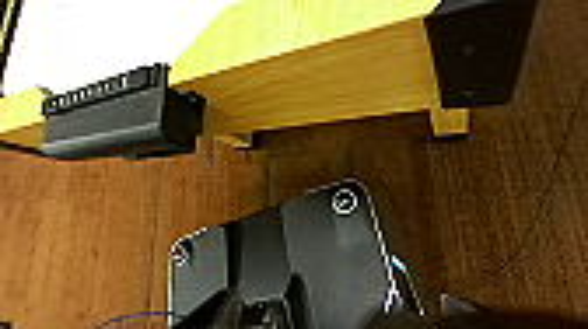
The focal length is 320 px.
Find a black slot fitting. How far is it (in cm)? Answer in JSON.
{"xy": [113, 110], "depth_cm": 32.7}
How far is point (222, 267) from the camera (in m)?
0.837
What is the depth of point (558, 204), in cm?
75.4
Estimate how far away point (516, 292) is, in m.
0.759
